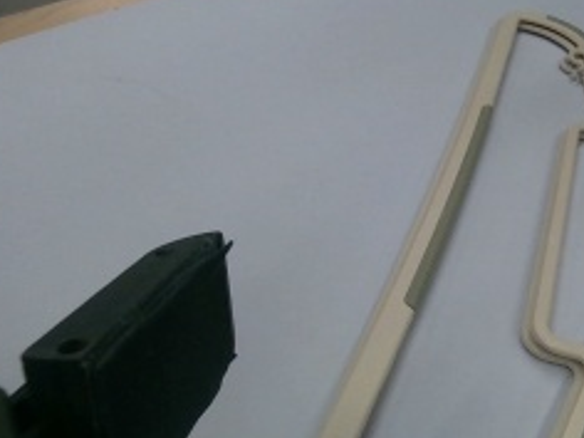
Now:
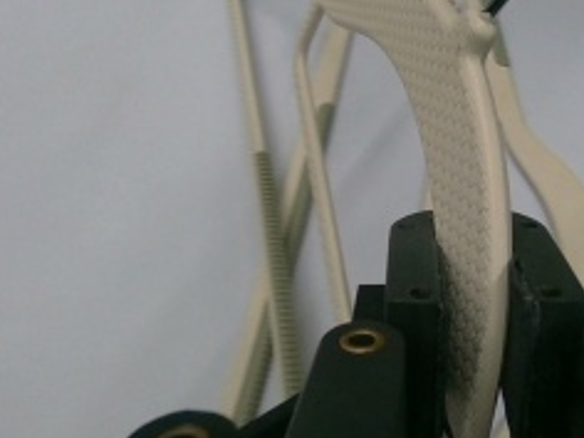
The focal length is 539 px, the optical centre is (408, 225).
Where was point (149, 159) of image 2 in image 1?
[339, 122]
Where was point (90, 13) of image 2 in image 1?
[296, 35]
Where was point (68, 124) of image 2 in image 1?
[276, 92]
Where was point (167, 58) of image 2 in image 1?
[354, 68]
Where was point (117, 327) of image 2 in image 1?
[311, 212]
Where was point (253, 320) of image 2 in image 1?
[421, 223]
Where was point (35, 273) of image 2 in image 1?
[248, 171]
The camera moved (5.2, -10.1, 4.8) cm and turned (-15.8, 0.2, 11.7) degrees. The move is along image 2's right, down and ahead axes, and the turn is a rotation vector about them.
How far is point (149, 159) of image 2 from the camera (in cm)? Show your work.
Same point in image 1: (339, 122)
Lens distortion: small
With the camera's turn undone = (339, 122) rotated by (15.8, -0.2, -11.7) degrees = (293, -25)
Parallax in y = -25 − 159 = -184 px
Pixels from centre = -25 − 225 = -250 px
Depth = (focal length × move down − pixels from centre × move ahead) / parallax = (539 × (-10.1) − (-250) × 4.8) / (-184) = (-5443.9 − (-1200)) / (-184) = -4243.9 / (-184) = 23.1 cm
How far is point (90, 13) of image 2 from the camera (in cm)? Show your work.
Same point in image 1: (296, 35)
Lens distortion: small
With the camera's turn undone = (296, 35) rotated by (15.8, -0.2, -11.7) degrees = (219, -121)
Parallax in y = -121 − 13 = -134 px
Pixels from centre = -121 − 225 = -346 px
Depth = (focal length × move down − pixels from centre × move ahead) / parallax = (539 × (-10.1) − (-346) × 4.8) / (-134) = (-5443.9 − (-1660.8)) / (-134) = -3783.1 / (-134) = 28.2 cm
